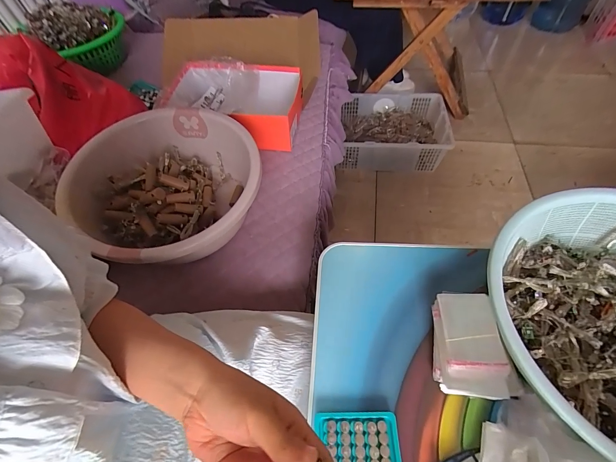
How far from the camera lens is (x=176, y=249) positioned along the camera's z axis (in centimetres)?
45.4

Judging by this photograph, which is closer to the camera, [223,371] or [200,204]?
[223,371]

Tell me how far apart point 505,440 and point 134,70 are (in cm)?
146.5

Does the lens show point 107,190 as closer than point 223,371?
No

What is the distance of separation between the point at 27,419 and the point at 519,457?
0.428 m

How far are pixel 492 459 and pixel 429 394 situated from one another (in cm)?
8.1

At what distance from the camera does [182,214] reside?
554mm

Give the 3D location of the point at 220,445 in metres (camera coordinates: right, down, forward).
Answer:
(-0.064, 0.156, 0.218)

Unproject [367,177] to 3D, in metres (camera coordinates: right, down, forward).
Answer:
(0.247, -0.220, 1.241)

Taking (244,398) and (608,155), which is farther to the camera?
(608,155)

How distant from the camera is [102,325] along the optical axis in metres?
0.298

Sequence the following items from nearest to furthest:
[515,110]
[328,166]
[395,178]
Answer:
[328,166], [395,178], [515,110]

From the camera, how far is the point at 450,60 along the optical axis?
1461 millimetres

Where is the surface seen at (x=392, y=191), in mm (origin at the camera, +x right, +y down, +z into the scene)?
(339, -160, 1204)

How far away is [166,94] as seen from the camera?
2.234ft

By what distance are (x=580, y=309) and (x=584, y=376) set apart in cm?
9.4

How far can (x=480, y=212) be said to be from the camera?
110.3cm

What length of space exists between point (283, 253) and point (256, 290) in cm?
8.9

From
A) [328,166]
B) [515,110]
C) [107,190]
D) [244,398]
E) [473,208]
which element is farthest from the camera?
[515,110]

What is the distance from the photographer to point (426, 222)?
1.153 m

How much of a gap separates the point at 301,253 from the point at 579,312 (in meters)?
0.420

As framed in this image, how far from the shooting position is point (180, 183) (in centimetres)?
56.3

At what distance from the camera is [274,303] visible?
1.814ft
